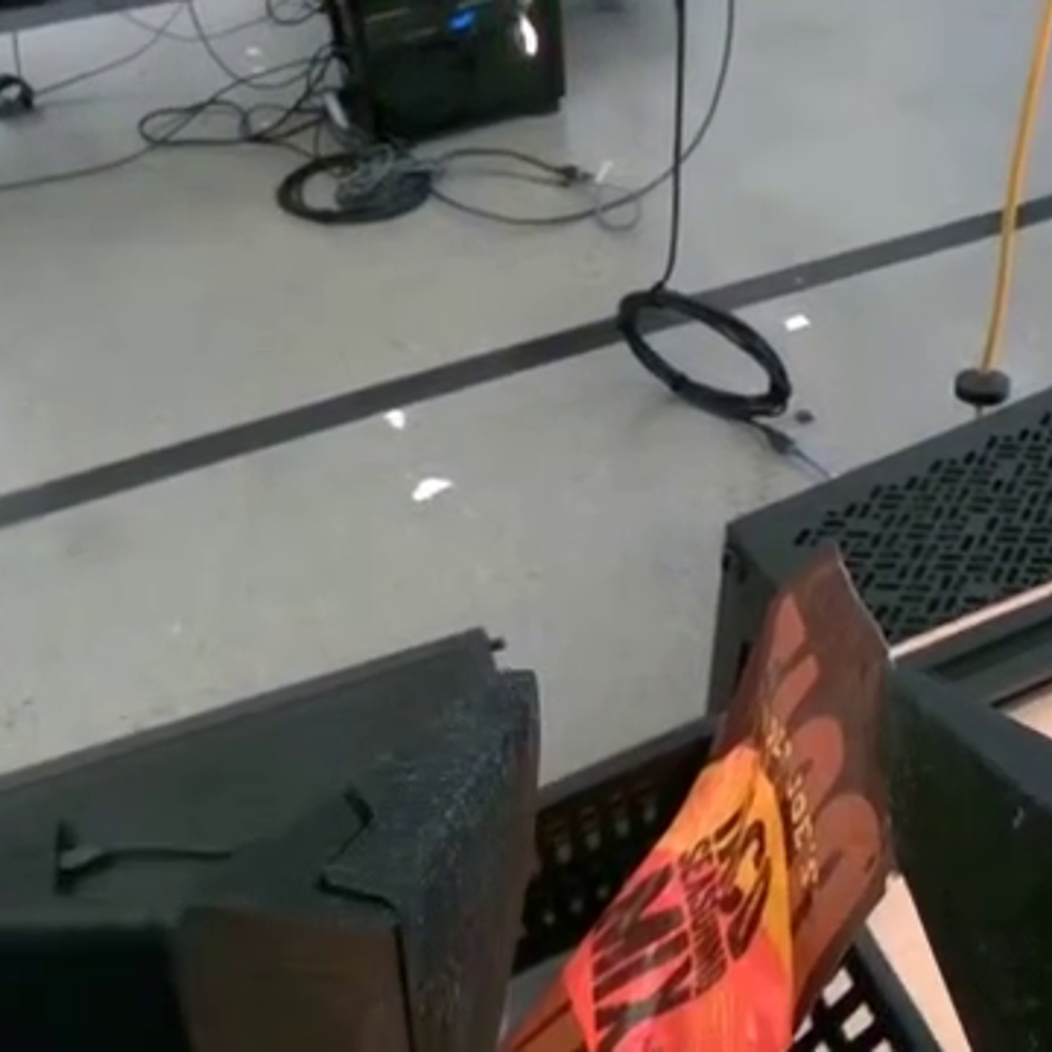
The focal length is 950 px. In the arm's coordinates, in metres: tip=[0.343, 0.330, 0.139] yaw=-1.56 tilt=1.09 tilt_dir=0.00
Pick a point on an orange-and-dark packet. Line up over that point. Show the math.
Orange-and-dark packet: at (705, 959)
Going straight down, the gripper lands at: (661, 945)
Offset right in the picture ≈ 0.007 m
Offset up in the picture ≈ -0.004 m
Picture right, in the arm's axes = (cos(yaw), sin(yaw)) = (cos(-1.56), sin(-1.56)) = (0.011, -1.000)
Picture up, in the arm's axes = (-sin(yaw), cos(yaw)) = (1.000, 0.011)
Move = offset right × picture right + offset up × picture up = 0.007 × (0.011, -1.000) + (-0.004) × (1.000, 0.011) = (-0.004, -0.007) m
Goal = tip + move = (0.343, 0.330) + (-0.004, -0.007) = (0.339, 0.323) m
Distance to move = √((-0.004)² + (-0.007)²) = 0.008 m
Lined up before moving (within 0.02 m)? 0.008 < 0.02, so yes
